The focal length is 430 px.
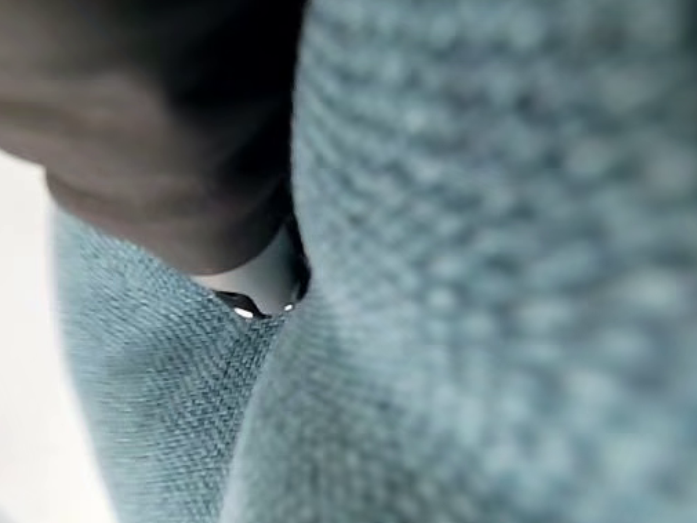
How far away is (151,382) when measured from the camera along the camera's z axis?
0.348 ft

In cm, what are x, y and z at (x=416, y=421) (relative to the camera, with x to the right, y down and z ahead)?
(0.9, 2.2, 6.2)

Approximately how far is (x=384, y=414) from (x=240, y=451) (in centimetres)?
3.8

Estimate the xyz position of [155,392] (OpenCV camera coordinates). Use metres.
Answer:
(-0.049, 0.033, 0.105)

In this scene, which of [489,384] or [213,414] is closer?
[489,384]

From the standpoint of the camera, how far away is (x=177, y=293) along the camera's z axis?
103 millimetres

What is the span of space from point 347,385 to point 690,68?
56 millimetres

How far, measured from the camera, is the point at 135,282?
104 mm

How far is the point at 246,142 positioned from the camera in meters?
0.067

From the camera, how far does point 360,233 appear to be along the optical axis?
6.4 cm

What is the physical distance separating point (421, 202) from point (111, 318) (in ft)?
0.302

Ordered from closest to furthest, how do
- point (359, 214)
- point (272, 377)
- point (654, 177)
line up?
point (654, 177), point (359, 214), point (272, 377)

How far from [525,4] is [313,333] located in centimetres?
5.7

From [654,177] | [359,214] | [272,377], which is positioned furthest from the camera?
[272,377]

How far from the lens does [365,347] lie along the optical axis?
0.068m

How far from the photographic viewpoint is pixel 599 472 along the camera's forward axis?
1.83 inches

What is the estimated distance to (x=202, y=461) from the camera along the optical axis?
0.329 ft

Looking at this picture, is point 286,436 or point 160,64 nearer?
point 160,64

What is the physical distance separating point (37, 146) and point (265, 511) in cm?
6.8

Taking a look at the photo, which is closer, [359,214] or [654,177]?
[654,177]

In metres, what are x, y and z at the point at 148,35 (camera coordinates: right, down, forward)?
(-0.021, -0.024, 0.044)

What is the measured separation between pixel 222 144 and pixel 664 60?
51 mm

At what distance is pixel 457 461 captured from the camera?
5.7 centimetres
